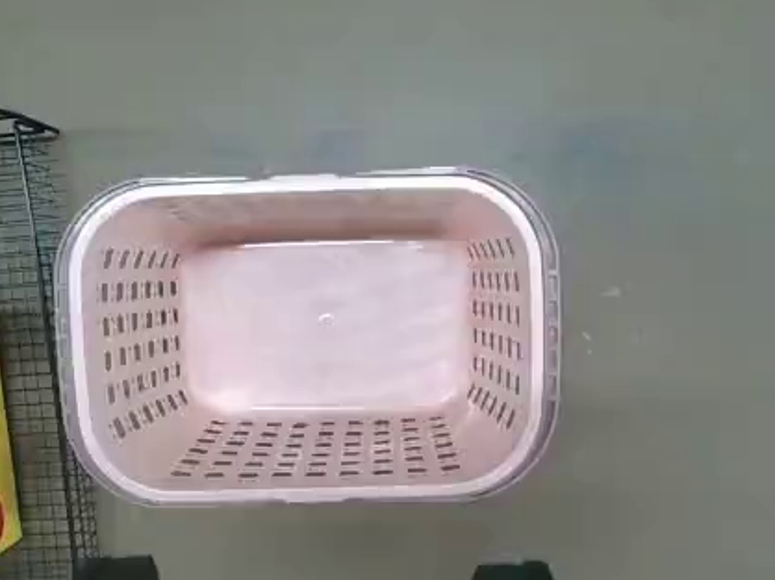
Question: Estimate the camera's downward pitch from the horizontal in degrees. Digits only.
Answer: 89

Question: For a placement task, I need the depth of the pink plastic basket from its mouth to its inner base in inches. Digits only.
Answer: 7

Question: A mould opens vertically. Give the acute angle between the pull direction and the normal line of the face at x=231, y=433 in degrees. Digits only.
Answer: 82

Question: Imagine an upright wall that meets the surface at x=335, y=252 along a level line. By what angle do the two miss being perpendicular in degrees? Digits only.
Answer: 2

